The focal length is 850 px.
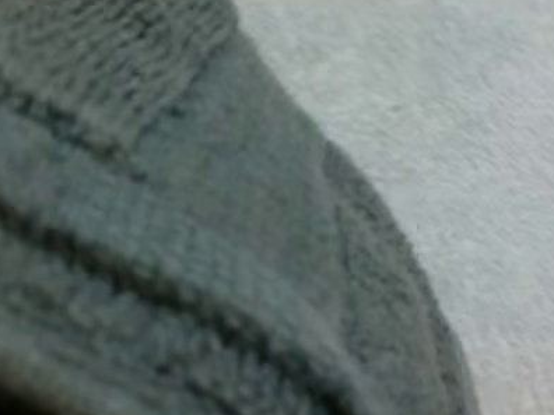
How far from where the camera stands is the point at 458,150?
0.305m

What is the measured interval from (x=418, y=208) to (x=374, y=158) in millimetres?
25

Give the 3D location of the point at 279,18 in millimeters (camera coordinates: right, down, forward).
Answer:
(1, -60, 279)

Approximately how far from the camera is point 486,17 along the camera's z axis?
309 mm

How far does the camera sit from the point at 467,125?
12.07 inches

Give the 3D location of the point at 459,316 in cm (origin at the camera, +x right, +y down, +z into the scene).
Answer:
(6.6, 4.0, 30.5)

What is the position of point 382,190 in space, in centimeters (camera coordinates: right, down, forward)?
(3.6, -0.6, 29.2)

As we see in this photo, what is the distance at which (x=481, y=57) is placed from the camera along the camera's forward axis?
30.9 centimetres

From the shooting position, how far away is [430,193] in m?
0.300

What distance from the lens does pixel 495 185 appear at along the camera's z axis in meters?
0.311

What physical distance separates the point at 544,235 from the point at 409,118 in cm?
7.3

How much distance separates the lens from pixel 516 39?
31.4 cm

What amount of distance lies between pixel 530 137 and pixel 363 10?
0.081m

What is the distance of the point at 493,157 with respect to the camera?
310mm

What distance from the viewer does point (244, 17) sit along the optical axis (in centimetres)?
27.5

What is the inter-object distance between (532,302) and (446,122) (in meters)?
0.077

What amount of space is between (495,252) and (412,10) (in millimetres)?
92
